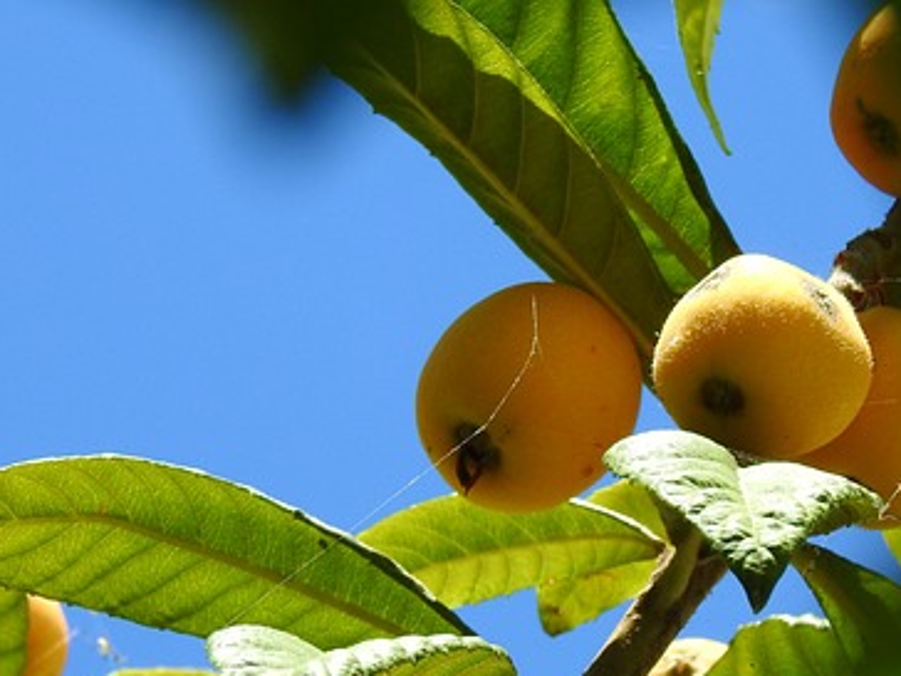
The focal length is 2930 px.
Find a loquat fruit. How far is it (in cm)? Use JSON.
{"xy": [528, 397], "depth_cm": 49.7}
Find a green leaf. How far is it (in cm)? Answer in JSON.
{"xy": [159, 550], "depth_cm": 51.6}
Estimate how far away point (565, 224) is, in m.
0.54
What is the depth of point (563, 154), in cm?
54.5
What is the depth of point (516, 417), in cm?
50.0
